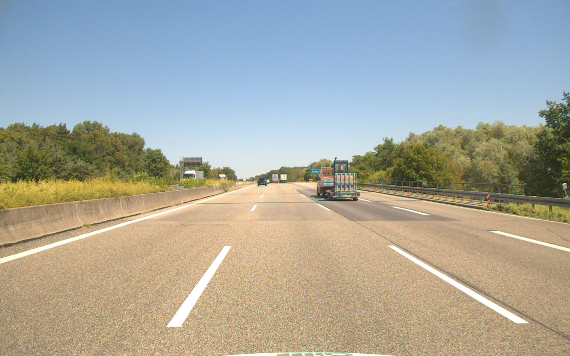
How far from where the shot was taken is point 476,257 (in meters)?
9.54

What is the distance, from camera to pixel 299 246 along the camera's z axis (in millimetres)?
10946

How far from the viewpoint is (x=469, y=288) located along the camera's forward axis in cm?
677

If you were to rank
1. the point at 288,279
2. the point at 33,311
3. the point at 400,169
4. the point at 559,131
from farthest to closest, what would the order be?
the point at 400,169 > the point at 559,131 > the point at 288,279 > the point at 33,311

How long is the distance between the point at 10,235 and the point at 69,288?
5.29 metres

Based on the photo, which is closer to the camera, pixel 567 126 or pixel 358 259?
pixel 358 259

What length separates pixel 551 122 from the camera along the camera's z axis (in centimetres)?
2818

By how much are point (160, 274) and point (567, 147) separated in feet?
79.7

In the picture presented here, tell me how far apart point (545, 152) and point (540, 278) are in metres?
24.8

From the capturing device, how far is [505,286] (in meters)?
6.96

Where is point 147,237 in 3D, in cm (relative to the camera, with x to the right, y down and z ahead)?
(-372, 156, 1252)

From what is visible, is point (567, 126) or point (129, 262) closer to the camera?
point (129, 262)

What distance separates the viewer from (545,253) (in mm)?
9944

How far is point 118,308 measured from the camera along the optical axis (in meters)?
5.71

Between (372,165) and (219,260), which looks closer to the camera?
(219,260)

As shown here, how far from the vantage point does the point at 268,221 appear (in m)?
17.1

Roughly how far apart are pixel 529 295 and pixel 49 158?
3056 inches

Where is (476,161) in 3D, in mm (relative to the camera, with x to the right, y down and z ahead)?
(30990, -2134, 79316)

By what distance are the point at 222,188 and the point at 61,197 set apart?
136ft

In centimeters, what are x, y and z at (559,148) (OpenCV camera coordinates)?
(1569, -147, 2787)

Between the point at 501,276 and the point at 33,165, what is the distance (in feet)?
250

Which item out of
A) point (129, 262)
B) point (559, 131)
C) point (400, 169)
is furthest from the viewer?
point (400, 169)

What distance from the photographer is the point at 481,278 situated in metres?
7.49
